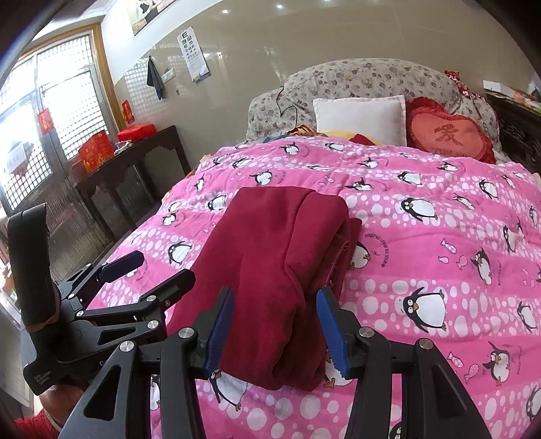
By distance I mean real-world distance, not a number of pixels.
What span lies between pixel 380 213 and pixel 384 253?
0.064m

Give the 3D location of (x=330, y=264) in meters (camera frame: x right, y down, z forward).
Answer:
(0.054, 0.023, 0.190)

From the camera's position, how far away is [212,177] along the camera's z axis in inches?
18.48

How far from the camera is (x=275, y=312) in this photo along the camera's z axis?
0.525 feet

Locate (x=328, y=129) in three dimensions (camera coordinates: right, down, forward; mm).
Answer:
(232, -454, 747)

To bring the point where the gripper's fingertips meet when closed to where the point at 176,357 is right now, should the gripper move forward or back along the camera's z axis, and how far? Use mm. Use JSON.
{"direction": "back", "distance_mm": 70}

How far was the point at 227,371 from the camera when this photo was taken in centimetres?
14.6

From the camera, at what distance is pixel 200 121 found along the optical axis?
4.715ft

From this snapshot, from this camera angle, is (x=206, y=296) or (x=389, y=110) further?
(x=389, y=110)

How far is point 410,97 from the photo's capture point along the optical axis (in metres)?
0.591

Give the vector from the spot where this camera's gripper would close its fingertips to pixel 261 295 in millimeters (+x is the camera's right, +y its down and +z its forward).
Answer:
(-10, 12, 50)

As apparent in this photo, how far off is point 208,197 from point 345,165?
31.7cm

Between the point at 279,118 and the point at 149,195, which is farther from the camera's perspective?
the point at 149,195

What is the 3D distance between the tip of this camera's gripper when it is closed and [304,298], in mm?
44

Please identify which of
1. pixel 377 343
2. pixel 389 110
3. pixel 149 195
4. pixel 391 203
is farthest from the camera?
pixel 149 195

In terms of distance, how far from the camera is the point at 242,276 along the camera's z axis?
220mm

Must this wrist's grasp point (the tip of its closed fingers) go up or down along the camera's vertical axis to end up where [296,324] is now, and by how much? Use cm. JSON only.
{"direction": "down", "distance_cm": 3.1}

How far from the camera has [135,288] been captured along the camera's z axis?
1.009 ft

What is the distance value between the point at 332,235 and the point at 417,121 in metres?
0.818

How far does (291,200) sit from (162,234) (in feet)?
0.941

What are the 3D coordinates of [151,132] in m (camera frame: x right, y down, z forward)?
(-1.180, -1.052, 1.597)

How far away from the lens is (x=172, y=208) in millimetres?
530

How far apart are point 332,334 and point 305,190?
22.0 cm

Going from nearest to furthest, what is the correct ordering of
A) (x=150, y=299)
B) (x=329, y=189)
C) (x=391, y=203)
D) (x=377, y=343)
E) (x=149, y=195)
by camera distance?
(x=377, y=343) → (x=150, y=299) → (x=391, y=203) → (x=329, y=189) → (x=149, y=195)

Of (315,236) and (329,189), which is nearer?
(315,236)

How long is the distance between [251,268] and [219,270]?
4.1 cm

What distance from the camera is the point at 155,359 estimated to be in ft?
0.200
